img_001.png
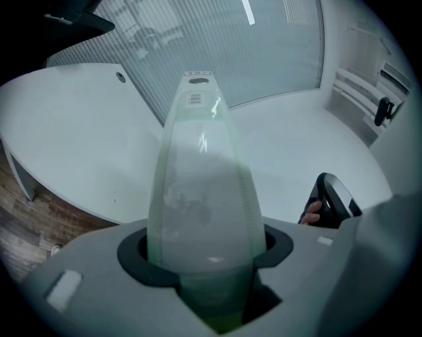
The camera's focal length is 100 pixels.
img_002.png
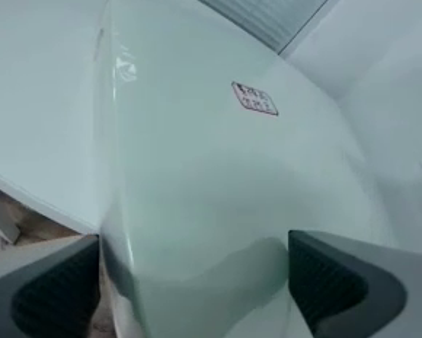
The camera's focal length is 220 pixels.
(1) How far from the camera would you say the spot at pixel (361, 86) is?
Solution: The camera's distance to the spot at pixel (361, 86) comes out to 23.8 inches.
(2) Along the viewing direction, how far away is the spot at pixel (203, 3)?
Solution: The camera sees the spot at pixel (203, 3) at a depth of 19.4 inches.
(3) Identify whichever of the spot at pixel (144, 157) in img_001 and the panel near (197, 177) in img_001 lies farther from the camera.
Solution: For the spot at pixel (144, 157) in img_001 versus the panel near (197, 177) in img_001, the deeper object is the spot at pixel (144, 157) in img_001.
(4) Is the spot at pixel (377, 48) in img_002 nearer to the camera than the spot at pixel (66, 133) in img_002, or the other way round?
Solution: Looking at the spot at pixel (66, 133) in img_002 and the spot at pixel (377, 48) in img_002, the camera sits closer to the spot at pixel (66, 133) in img_002.
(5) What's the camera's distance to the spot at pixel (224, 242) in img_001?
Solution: The spot at pixel (224, 242) in img_001 sits 2.4 inches from the camera.
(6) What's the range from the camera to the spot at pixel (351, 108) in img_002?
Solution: The distance between the lens and the spot at pixel (351, 108) in img_002 is 24.5 inches.
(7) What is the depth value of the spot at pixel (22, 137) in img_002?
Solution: The camera's distance to the spot at pixel (22, 137) in img_002 comes out to 4.7 inches.
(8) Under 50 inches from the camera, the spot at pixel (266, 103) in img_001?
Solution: Yep.
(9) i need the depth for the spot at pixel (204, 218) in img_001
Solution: From the look of it, the spot at pixel (204, 218) in img_001 is 2.7 inches from the camera.
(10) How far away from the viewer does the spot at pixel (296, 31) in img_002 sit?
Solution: The estimated depth of the spot at pixel (296, 31) in img_002 from the camera is 21.3 inches.
